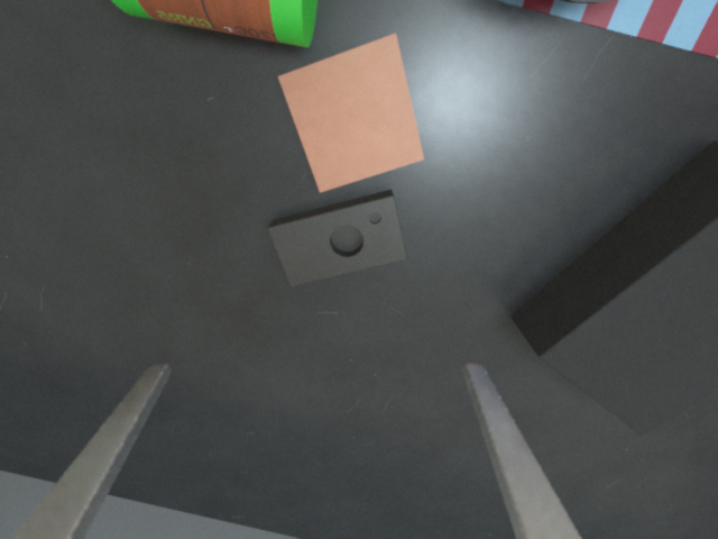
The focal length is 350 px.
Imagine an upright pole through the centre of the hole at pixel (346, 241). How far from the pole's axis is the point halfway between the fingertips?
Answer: 0.8 in
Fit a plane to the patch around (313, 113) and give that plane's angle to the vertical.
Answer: 90 degrees
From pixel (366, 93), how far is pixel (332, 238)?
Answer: 4.0 in
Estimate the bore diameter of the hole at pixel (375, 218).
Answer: 0.3 in
